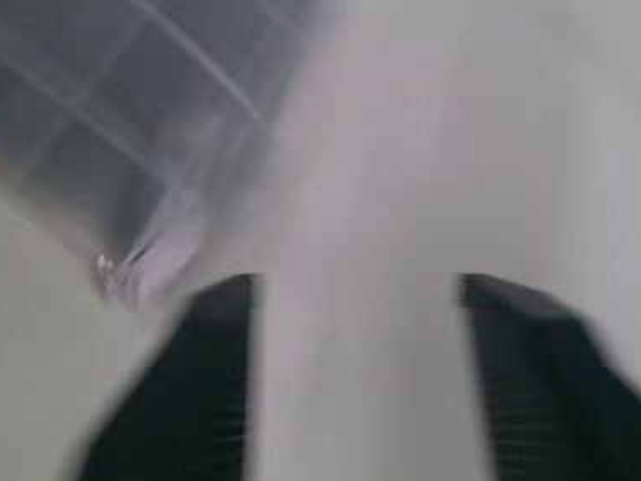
**Question:** What's the distance from my viewpoint to the spot at pixel column 204, row 80? Give it in m.
**Answer:** 0.205 meters.

**Question:** Determine whether the spot at pixel column 116, row 148 is located at a distance greater than 0.12 meters from the camera. Write 1 for yes and 0 for no.
**Answer:** 1

**Question:** Estimate the real-world distance between the spot at pixel column 254, row 143 and the spot at pixel column 87, row 155. Give it in m.
**Answer:** 0.050 meters.

**Question:** Depth to the spot at pixel column 19, row 70, please. Give it in m.
**Answer:** 0.181 meters.

**Question:** Depth to the spot at pixel column 240, row 26, please. Give it in m.
**Answer:** 0.217 meters.

**Question:** depth from camera for the spot at pixel column 157, row 39
Give it in m.
**Answer:** 0.202 meters.

**Question:** I want to know how far the spot at pixel column 254, row 143 is from the camera. Give it in m.
**Answer:** 0.205 meters.

